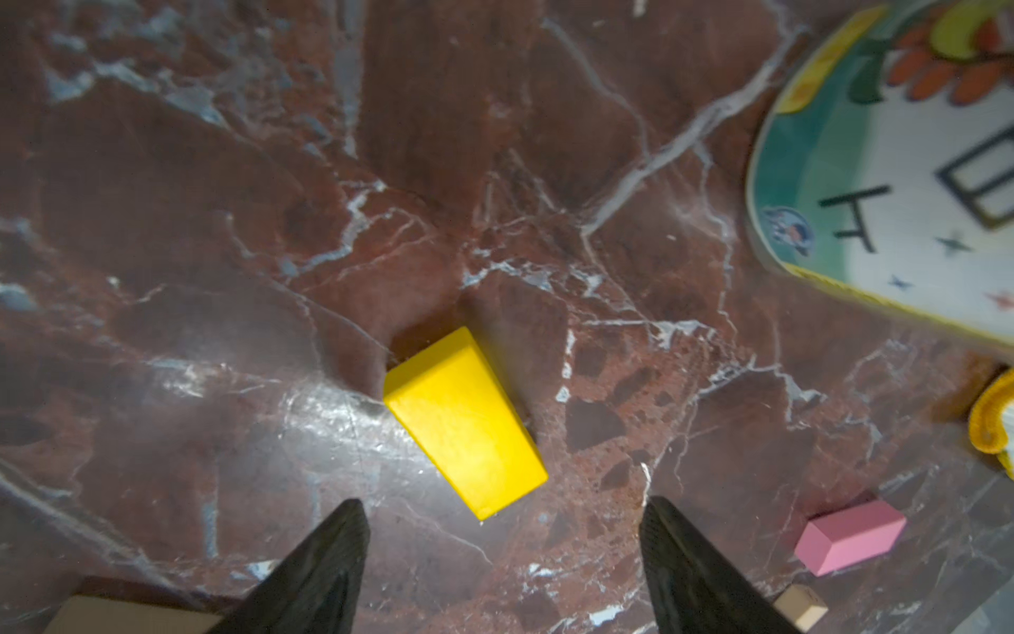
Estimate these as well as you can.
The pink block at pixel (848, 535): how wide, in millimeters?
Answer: Approximately 33 millimeters
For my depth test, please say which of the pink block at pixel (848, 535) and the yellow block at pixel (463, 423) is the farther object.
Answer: The pink block
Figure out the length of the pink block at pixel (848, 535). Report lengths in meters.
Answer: Approximately 0.069 meters
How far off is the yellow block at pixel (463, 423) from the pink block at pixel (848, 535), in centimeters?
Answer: Approximately 25.6 centimeters
